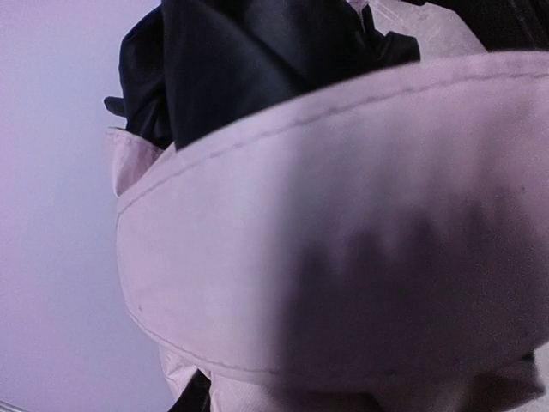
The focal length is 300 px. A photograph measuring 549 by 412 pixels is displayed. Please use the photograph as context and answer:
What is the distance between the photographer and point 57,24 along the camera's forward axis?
0.397 metres

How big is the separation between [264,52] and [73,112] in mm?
526

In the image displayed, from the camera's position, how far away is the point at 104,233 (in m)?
0.480

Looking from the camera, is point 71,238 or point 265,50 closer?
point 265,50

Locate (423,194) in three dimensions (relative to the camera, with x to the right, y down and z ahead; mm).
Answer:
(31, -2, 58)

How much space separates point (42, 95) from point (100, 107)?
0.411 feet

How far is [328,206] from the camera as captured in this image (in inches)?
2.52

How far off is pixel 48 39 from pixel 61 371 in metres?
0.661

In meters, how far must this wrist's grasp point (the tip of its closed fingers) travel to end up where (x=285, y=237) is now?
0.051

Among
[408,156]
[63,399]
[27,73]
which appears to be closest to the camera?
[408,156]

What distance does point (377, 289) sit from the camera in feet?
0.199

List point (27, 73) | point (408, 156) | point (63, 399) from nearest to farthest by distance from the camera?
1. point (408, 156)
2. point (27, 73)
3. point (63, 399)

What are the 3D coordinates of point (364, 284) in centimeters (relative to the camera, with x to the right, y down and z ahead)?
(1.9, 1.7, 6.2)

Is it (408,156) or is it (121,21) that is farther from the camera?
(121,21)

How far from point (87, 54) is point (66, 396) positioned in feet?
2.297

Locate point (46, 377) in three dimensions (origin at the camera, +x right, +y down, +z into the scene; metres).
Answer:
(-0.485, 0.362, 0.440)

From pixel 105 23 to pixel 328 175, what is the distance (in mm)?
602

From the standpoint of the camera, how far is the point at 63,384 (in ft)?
1.491

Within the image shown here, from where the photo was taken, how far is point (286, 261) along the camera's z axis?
0.068 m

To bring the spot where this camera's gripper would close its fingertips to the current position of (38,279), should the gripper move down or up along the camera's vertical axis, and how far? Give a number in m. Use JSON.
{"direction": "down", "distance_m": 0.086}

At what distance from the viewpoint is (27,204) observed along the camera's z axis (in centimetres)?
41.9

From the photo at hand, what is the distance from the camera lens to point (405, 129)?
0.058 meters

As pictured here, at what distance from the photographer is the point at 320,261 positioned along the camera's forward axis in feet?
0.213

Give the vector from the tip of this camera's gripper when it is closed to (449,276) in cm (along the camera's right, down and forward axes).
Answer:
(3.6, -3.6, -3.9)

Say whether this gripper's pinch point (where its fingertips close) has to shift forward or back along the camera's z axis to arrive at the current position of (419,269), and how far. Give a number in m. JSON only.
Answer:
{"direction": "back", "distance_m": 0.036}

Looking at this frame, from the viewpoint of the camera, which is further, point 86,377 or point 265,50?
point 86,377
